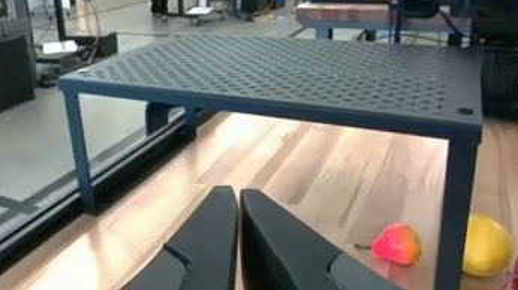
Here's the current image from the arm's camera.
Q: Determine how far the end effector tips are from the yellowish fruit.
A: 12.7 inches
